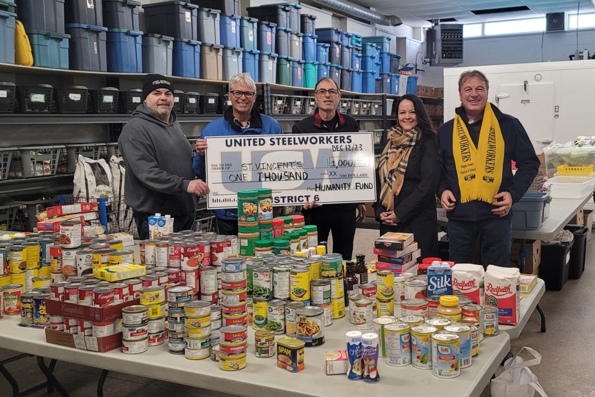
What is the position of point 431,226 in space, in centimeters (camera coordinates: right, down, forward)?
(83, 17, 354)

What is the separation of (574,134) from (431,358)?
732cm

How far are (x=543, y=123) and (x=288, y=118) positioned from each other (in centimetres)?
363

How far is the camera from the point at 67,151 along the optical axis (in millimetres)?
5230

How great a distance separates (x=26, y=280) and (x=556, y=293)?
14.4 feet

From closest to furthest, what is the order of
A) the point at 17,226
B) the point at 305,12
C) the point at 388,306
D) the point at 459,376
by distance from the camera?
the point at 459,376
the point at 388,306
the point at 17,226
the point at 305,12

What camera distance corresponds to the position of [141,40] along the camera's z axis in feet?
18.5

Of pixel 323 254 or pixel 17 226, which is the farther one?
pixel 17 226

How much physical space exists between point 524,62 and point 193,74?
10770 millimetres

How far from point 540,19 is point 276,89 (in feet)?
29.7

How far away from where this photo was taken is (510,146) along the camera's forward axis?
338cm

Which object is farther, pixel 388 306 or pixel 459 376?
pixel 388 306

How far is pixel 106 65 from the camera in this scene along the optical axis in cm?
550

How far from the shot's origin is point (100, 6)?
5289 millimetres

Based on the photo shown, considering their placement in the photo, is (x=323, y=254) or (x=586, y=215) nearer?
(x=323, y=254)

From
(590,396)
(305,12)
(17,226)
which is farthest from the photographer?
(305,12)

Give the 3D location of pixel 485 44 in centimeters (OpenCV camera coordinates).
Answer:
(487, -399, 1479)

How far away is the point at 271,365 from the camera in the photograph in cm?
175

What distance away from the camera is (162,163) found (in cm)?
358

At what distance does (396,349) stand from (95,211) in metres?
2.92

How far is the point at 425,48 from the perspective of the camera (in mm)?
15195

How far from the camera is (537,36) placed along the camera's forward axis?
14.1m

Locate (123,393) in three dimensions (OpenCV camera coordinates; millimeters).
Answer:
(-1008, 1127, 3299)
